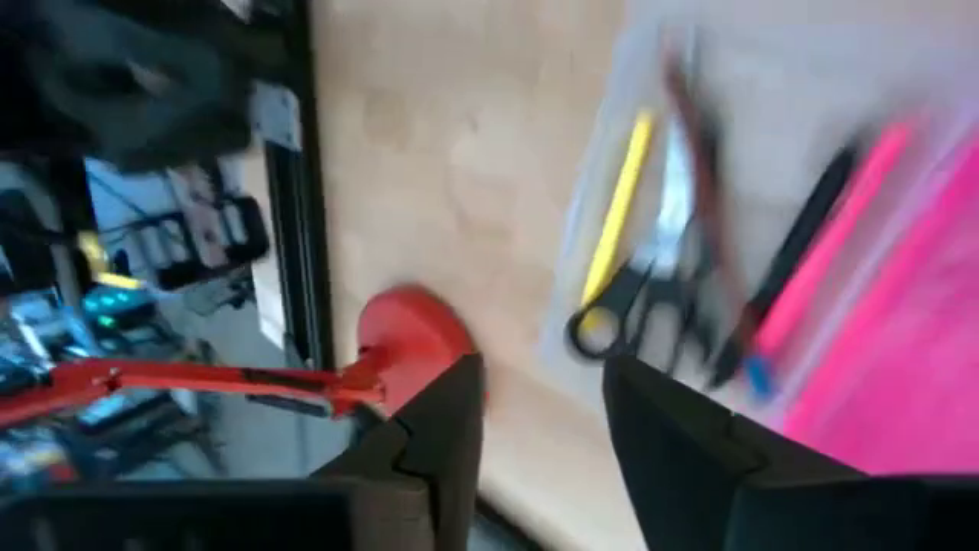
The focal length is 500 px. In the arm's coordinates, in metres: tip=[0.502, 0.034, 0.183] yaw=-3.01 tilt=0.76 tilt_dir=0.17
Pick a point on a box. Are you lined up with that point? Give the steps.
Box: at (857, 92)
Spot straight below the gripper: (779, 217)
Gap right in the picture: about 0.018 m
Gap up in the picture: about 0.055 m
Picture right, in the arm's axes = (cos(yaw), sin(yaw)) = (cos(-3.01), sin(-3.01)) = (-0.991, -0.131)
Picture up, in the arm's axes = (-sin(yaw), cos(yaw)) = (0.131, -0.991)
Move = gap right * picture right + gap up * picture up = 0.018 * (-0.991, -0.131) + 0.055 * (0.131, -0.991) = (-0.011, -0.057) m
New position = tip + move = (0.502, 0.034) + (-0.011, -0.057) = (0.491, -0.023) m
Length of the move = sqrt((-0.011)^2 + (-0.057)^2) = 0.058 m
Lined up (within 0.02 m)? 0.058 >= 0.02, so no
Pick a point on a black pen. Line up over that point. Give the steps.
Black pen: at (799, 230)
Spot straight below the gripper: (779, 217)
Gap right in the picture: about 0.010 m
Gap up in the picture: about -0.003 m
Picture right, in the arm's axes = (cos(yaw), sin(yaw)) = (cos(-3.01), sin(-3.01)) = (-0.991, -0.131)
Picture up, in the arm's axes = (-sin(yaw), cos(yaw)) = (0.131, -0.991)
Move = gap right * picture right + gap up * picture up = 0.010 * (-0.991, -0.131) + (-0.003) * (0.131, -0.991) = (-0.010, 0.002) m
New position = tip + move = (0.502, 0.034) + (-0.010, 0.002) = (0.492, 0.036) m
Length of the move = sqrt((-0.010)^2 + 0.002^2) = 0.010 m
Lined up already (within 0.02 m)? 0.010 < 0.02, so yes
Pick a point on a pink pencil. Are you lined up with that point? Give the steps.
Pink pencil: at (840, 236)
Spot straight below the gripper: (779, 217)
Gap right in the picture: about 0.026 m
Gap up in the picture: about -0.003 m
Picture right, in the arm's axes = (cos(yaw), sin(yaw)) = (cos(-3.01), sin(-3.01)) = (-0.991, -0.131)
Picture up, in the arm's axes = (-sin(yaw), cos(yaw)) = (0.131, -0.991)
Move = gap right * picture right + gap up * picture up = 0.026 * (-0.991, -0.131) + (-0.003) * (0.131, -0.991) = (-0.026, 0.000) m
New position = tip + move = (0.502, 0.034) + (-0.026, 0.000) = (0.476, 0.034) m
Length of the move = sqrt((-0.026)^2 + 0.000^2) = 0.026 m
Lined up (within 0.02 m)? 0.026 >= 0.02, so no
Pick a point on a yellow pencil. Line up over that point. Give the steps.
Yellow pencil: at (620, 201)
Spot straight below the gripper: (779, 217)
Gap right in the picture: about -0.080 m
Gap up in the picture: about -0.003 m
Picture right, in the arm's axes = (cos(yaw), sin(yaw)) = (cos(-3.01), sin(-3.01)) = (-0.991, -0.131)
Picture up, in the arm's axes = (-sin(yaw), cos(yaw)) = (0.131, -0.991)
Move = gap right * picture right + gap up * picture up = -0.080 * (-0.991, -0.131) + (-0.003) * (0.131, -0.991) = (0.079, 0.013) m
New position = tip + move = (0.502, 0.034) + (0.079, 0.013) = (0.581, 0.047) m
Length of the move = sqrt(0.079^2 + 0.013^2) = 0.080 m
Lined up already (within 0.02 m)? 0.080 >= 0.02, so no
